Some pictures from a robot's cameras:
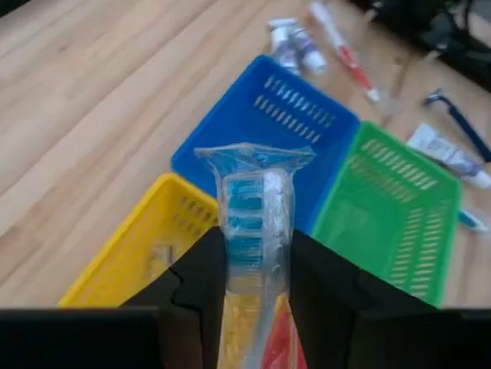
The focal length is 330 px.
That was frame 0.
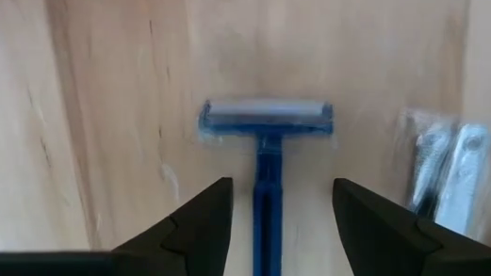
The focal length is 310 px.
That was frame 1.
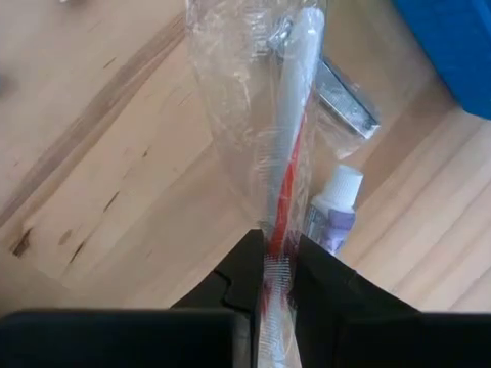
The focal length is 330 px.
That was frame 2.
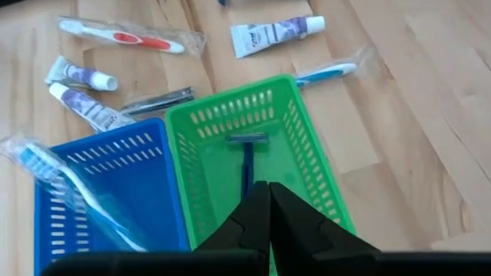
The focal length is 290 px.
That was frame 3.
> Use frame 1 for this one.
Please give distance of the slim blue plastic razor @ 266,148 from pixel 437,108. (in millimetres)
About 60 mm
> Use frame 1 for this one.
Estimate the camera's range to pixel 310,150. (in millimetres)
About 106 mm
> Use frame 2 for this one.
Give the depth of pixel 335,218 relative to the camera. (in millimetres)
About 168 mm
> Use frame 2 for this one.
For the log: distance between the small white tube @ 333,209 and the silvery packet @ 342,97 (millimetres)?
About 60 mm
